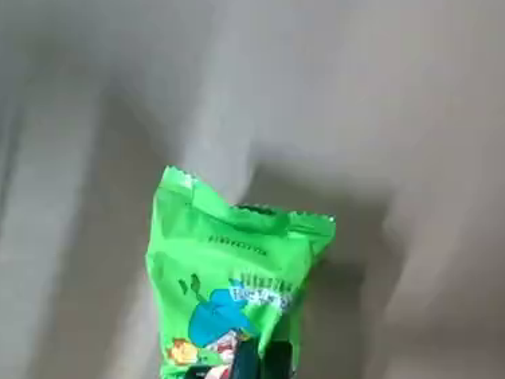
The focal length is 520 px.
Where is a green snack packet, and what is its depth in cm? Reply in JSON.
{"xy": [228, 268], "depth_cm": 14.4}
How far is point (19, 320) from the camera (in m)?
0.230
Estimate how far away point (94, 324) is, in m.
0.214
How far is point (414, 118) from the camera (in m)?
0.159
